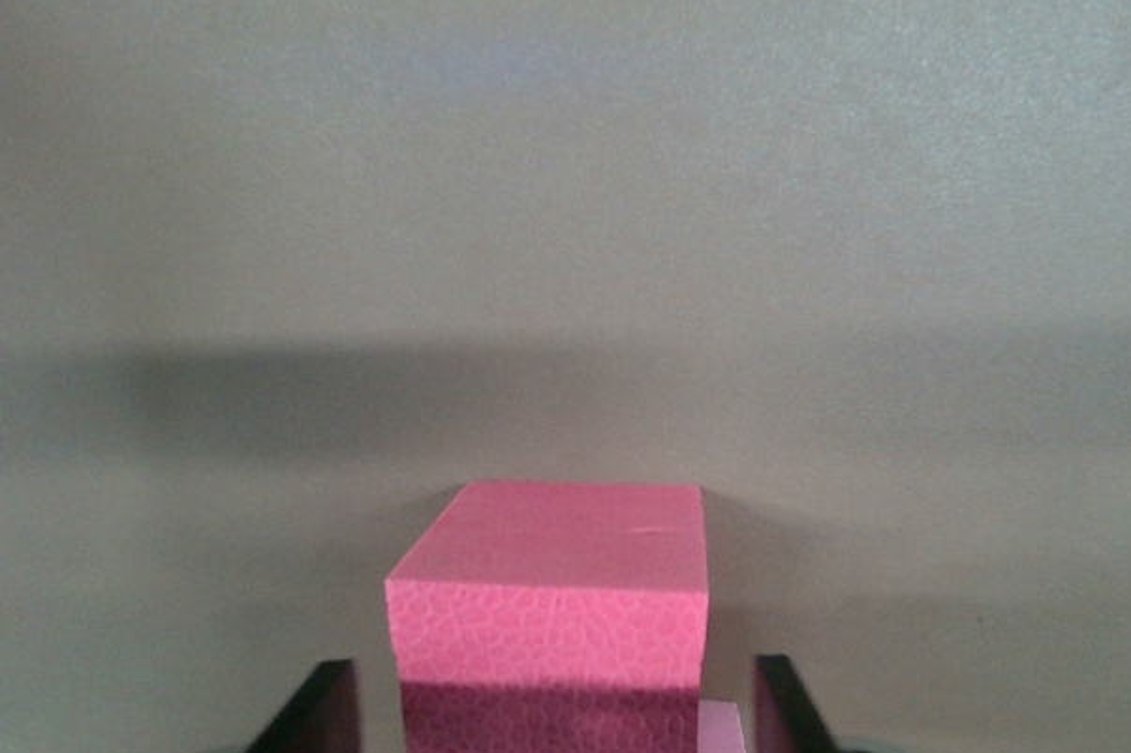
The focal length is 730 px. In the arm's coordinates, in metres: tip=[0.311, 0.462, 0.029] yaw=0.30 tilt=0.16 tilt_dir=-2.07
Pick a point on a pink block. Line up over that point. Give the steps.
Pink block: pixel (549, 601)
Where the gripper would land: (557, 671)
Gap right in the image ≈ 0.003 m
Gap up in the image ≈ 0.030 m
Image right, in the arm's axes = (cos(yaw), sin(yaw)) = (cos(0.30), sin(0.30)) = (0.955, 0.296)
Image up, in the arm's axes = (-sin(yaw), cos(yaw)) = (-0.296, 0.955)
Move = gap right * image right + gap up * image up = 0.003 * (0.955, 0.296) + 0.030 * (-0.296, 0.955) = (-0.006, 0.030) m
Goal = tip + move = (0.311, 0.462) + (-0.006, 0.030) = (0.305, 0.492) m
Distance to move = sqrt((-0.006)^2 + 0.030^2) = 0.031 m
Lined up before the move (within 0.02 m)? 0.031 >= 0.02, so no
